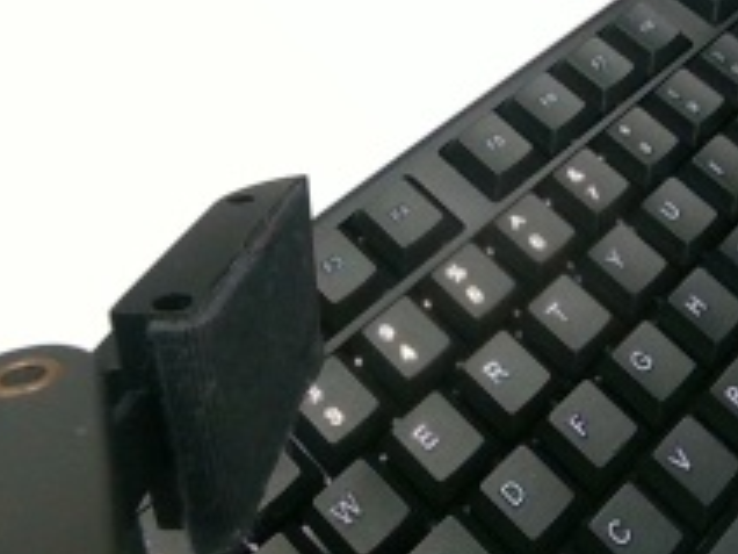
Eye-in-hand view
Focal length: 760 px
1. how far away is the spot at 725,245 from the camera in this shot
Looks like 15.7cm.
2. how far away is the spot at 5,256 from the camera in this shot
Looks like 19.0cm.
3. how far away is the spot at 95,465 from the camera in this shot
Looks like 6.8cm.
